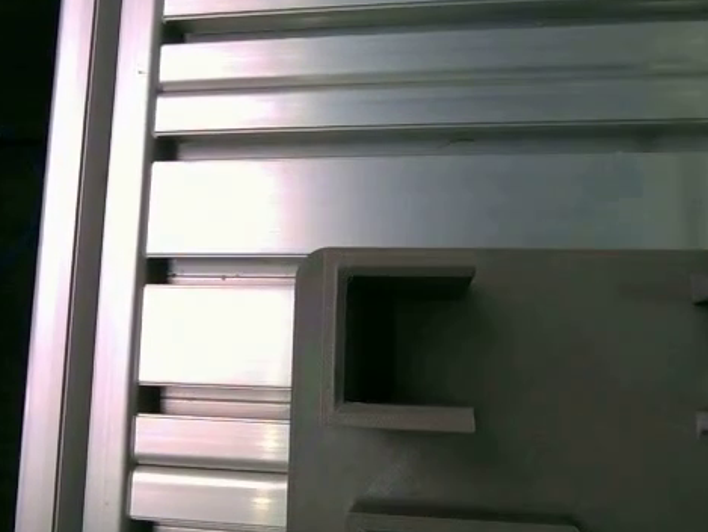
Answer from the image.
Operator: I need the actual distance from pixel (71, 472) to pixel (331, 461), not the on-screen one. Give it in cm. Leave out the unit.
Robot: 8.1
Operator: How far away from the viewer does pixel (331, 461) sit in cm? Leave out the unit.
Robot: 16.3
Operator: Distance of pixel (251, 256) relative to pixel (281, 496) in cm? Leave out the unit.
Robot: 7.1
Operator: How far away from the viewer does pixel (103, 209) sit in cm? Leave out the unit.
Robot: 18.9
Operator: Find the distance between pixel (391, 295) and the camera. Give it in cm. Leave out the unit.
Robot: 16.2
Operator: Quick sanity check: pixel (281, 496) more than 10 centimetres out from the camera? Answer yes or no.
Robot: Yes
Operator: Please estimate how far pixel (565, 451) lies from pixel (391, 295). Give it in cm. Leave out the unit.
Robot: 6.2
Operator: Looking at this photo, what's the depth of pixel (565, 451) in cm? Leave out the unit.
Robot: 15.9
